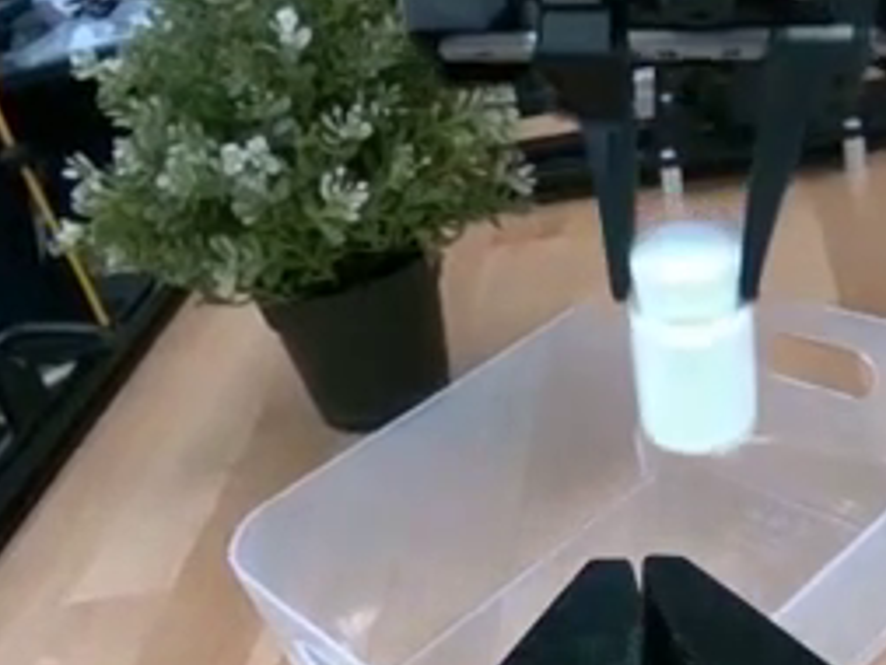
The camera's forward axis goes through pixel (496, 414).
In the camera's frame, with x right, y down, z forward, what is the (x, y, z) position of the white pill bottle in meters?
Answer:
(0.062, -0.018, 0.364)
